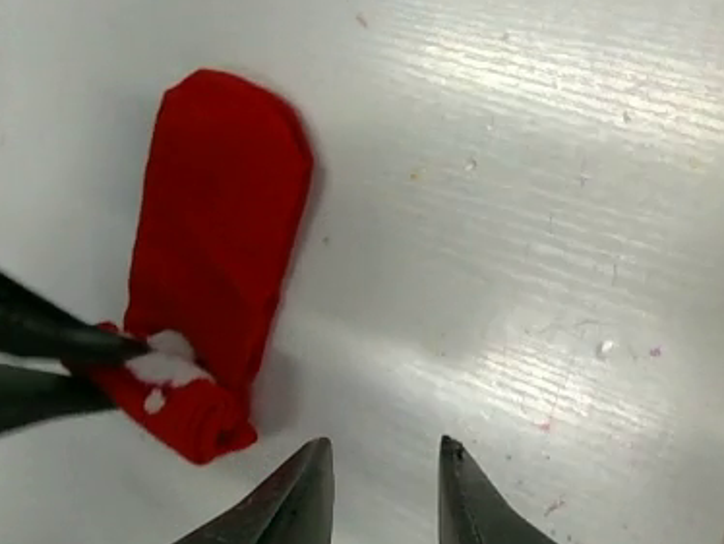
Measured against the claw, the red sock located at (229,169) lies left.
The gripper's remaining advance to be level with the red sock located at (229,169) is 16 centimeters.
